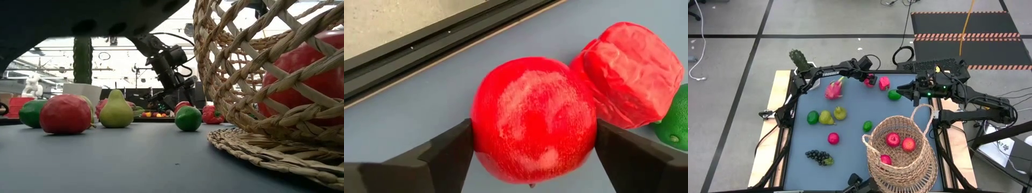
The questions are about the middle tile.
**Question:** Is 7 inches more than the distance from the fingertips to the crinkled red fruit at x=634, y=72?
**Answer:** yep

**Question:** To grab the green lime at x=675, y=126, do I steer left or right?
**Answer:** right

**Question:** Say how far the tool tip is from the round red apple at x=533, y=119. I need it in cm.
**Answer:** 2.5 centimetres

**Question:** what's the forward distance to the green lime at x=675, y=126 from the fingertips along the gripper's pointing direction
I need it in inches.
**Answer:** 1.8 inches

